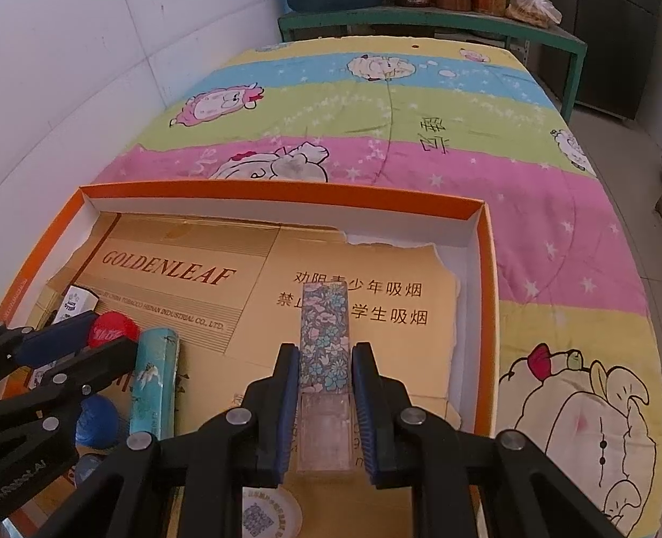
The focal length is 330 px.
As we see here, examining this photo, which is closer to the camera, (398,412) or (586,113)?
(398,412)

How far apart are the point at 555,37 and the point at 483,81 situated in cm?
54.8

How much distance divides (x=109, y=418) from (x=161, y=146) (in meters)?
0.275

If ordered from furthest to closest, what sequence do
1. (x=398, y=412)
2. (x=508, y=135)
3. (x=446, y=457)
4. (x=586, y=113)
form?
(x=586, y=113)
(x=508, y=135)
(x=398, y=412)
(x=446, y=457)

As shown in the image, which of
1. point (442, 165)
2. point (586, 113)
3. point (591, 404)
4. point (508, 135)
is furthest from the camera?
point (586, 113)

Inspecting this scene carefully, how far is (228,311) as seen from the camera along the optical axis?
0.160 meters

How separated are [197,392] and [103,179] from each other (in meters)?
0.280

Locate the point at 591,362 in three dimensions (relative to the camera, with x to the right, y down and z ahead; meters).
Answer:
(0.131, 0.047, 0.122)

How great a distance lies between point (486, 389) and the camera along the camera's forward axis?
0.330ft

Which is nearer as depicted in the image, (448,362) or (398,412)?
(398,412)

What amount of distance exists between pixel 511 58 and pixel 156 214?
1.756ft

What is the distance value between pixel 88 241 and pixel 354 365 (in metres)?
0.240

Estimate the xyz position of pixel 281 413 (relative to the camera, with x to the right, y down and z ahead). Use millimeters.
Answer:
(-13, 39, 81)

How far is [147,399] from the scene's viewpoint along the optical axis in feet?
0.398

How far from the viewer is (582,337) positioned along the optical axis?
0.429 ft

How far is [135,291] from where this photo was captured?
17.6cm

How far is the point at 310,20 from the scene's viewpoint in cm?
66.7

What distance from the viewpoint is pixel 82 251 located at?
0.211m

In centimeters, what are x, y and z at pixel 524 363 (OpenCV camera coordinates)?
(9.1, 4.4, 13.0)

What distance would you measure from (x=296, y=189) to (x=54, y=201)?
0.943 feet

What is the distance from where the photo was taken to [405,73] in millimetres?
337

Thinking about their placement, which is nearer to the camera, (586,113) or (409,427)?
(409,427)

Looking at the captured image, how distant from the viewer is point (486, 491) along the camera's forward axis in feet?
0.199
